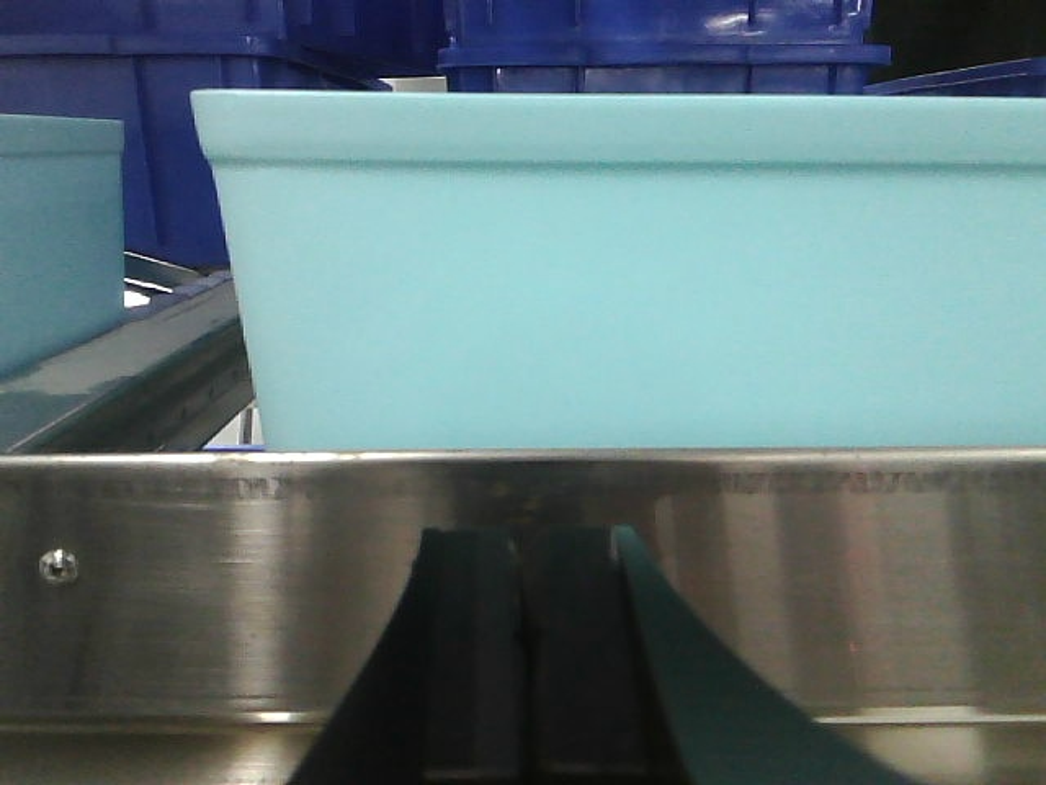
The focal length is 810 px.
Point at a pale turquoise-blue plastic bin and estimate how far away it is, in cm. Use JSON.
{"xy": [469, 270], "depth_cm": 22.2}
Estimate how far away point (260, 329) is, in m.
0.23
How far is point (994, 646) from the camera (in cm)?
21.9
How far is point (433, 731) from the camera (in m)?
0.07
